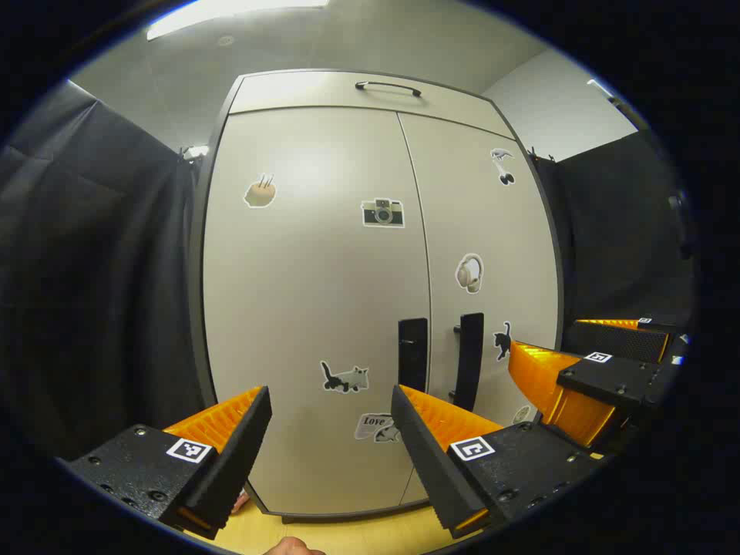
Looking at the pale double-door shoe cabinet at x=315, y=308 and the point at x=429, y=121, the one further back is the point at x=429, y=121.
The photo places the point at x=444, y=299 at a depth of 0.29 m.
Looking through the camera, the point at x=362, y=133 is about 0.28 m away.
